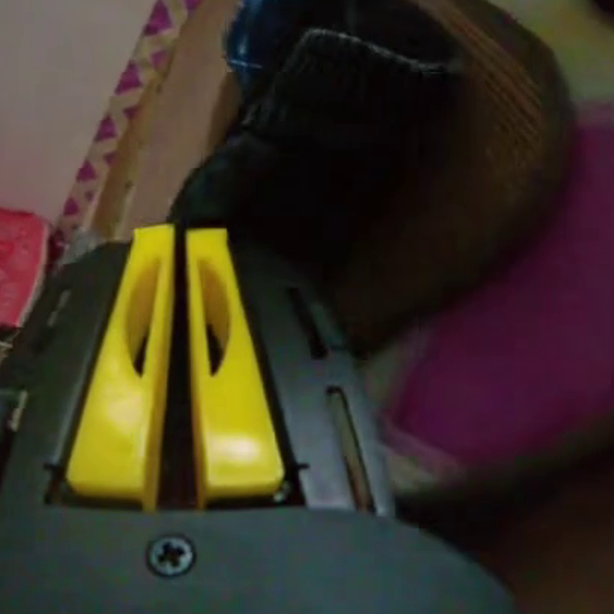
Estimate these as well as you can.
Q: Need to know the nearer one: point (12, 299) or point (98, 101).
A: point (98, 101)
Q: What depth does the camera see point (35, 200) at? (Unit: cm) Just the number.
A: 252
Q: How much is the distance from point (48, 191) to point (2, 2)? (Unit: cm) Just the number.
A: 139
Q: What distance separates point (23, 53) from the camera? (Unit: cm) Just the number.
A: 159
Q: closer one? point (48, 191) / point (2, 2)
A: point (2, 2)
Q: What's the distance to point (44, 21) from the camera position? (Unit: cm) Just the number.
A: 149
